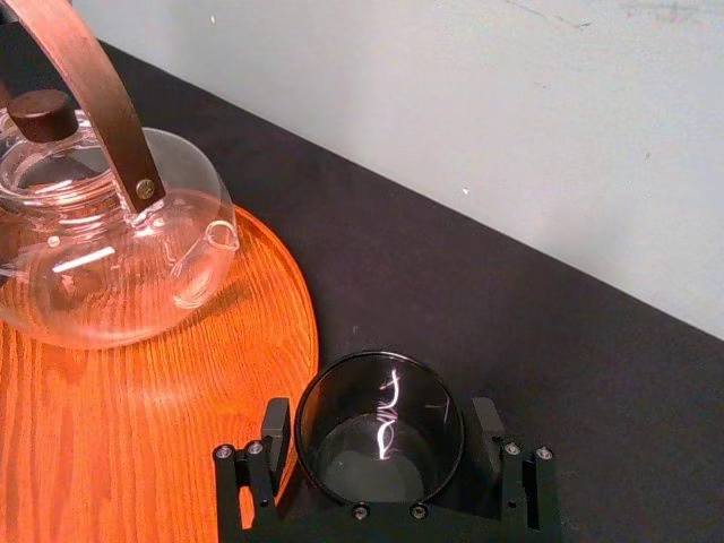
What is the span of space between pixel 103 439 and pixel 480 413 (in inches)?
7.35

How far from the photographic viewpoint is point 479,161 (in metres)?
0.32

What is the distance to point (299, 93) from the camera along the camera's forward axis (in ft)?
1.33

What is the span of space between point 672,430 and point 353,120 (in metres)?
0.31

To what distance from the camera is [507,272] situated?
1.017 ft

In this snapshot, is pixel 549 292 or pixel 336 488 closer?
pixel 336 488

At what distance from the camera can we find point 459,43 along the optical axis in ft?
0.92

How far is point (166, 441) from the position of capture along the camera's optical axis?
0.22m

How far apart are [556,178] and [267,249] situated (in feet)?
0.66

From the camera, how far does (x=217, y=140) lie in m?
0.43

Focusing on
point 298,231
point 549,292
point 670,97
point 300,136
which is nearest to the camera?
point 670,97

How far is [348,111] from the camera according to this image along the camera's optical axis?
0.38 metres

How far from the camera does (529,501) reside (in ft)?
0.47

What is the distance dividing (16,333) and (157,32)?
0.40 meters

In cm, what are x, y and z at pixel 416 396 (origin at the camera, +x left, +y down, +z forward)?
(-2.3, 5.2, 19.7)

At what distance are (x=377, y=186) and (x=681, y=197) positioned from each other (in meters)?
0.22

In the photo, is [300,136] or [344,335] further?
[300,136]

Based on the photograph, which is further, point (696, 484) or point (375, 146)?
point (375, 146)

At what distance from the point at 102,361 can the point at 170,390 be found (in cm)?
4.9

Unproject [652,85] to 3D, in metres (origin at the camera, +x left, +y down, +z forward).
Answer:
(-0.148, -0.099, 0.227)

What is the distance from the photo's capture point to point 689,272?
0.27 metres

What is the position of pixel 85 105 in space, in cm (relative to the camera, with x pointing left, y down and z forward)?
(10.8, -6.7, 17.1)

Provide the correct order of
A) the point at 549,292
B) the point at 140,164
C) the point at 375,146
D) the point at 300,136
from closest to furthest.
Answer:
1. the point at 140,164
2. the point at 549,292
3. the point at 375,146
4. the point at 300,136
